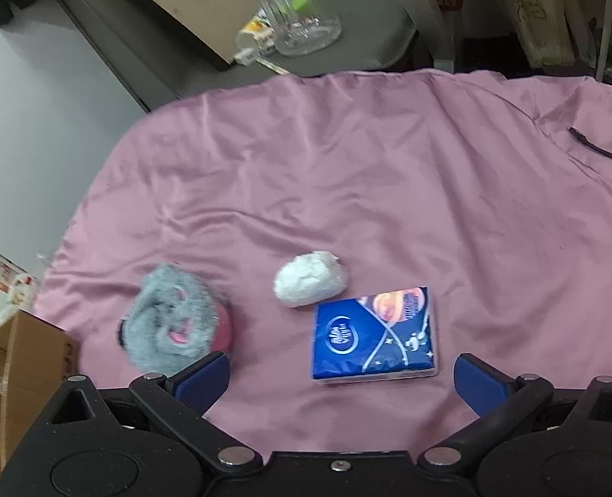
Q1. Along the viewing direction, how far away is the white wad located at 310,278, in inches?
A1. 8.4 in

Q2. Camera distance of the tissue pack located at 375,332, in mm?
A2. 190 mm

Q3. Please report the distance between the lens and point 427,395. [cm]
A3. 17.9 cm

